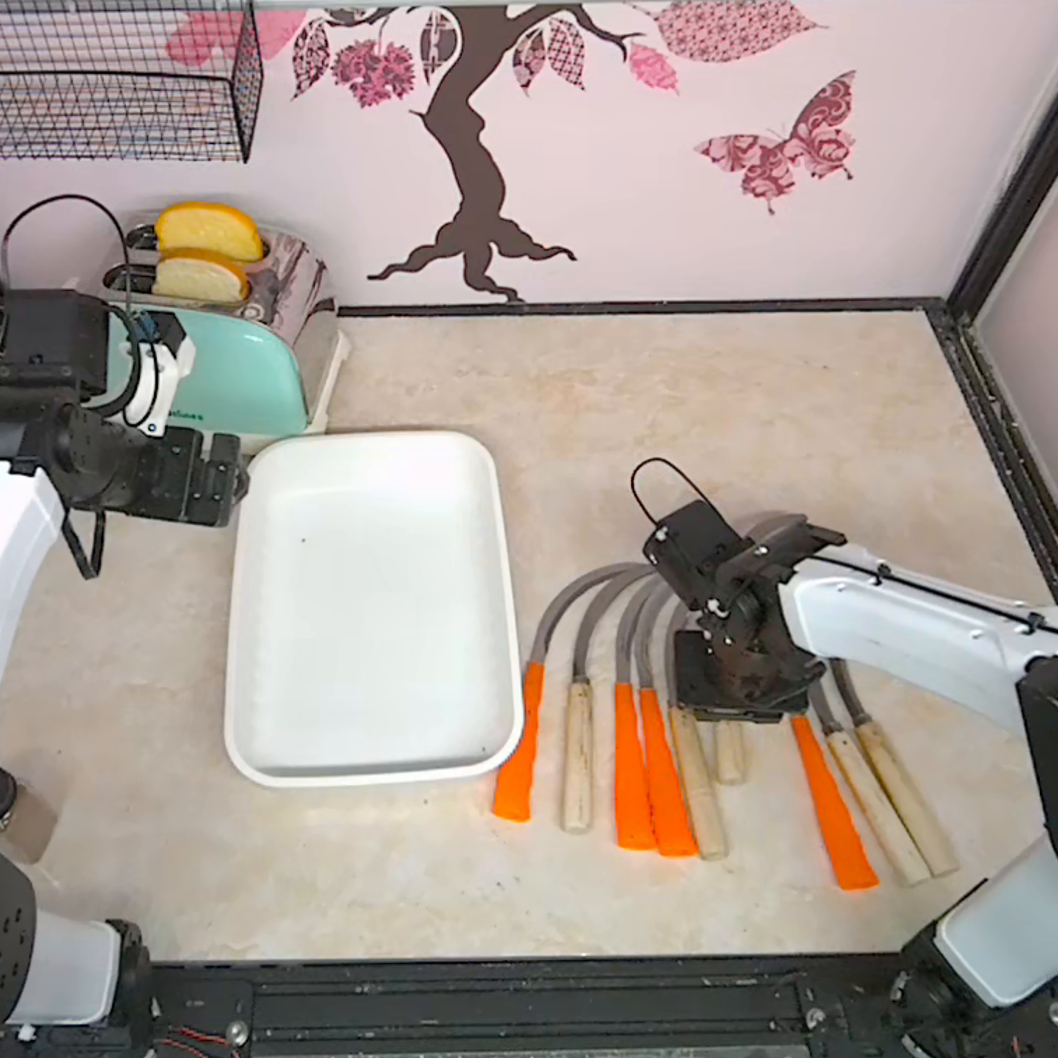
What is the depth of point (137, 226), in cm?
105.5
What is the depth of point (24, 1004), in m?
0.54
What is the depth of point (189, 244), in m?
1.03
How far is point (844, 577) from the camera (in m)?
0.62
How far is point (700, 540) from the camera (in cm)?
75.6
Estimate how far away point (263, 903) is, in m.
0.82
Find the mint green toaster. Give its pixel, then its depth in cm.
(247, 377), 100.3 cm
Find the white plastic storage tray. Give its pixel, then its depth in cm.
(372, 641), 94.1 cm
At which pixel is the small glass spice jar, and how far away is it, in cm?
(6, 808), 77.4 cm
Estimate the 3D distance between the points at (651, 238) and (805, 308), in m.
0.22
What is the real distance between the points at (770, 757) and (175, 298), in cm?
69.4
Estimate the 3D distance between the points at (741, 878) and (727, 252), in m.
0.71
